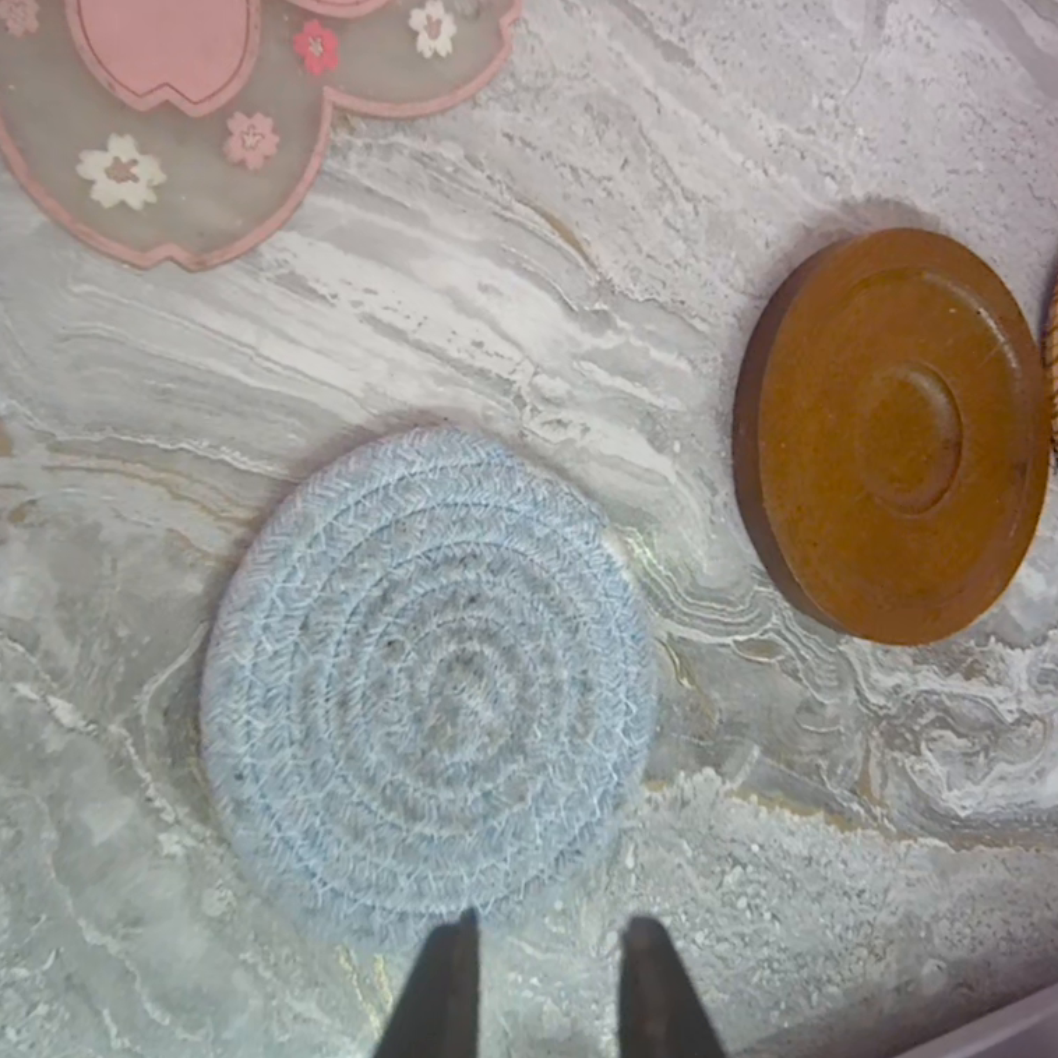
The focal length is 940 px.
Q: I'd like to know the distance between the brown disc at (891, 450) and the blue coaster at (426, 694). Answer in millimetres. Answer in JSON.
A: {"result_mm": 148}
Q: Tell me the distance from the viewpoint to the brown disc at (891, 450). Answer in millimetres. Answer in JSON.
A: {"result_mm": 269}
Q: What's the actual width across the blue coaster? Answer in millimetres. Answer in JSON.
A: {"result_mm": 102}
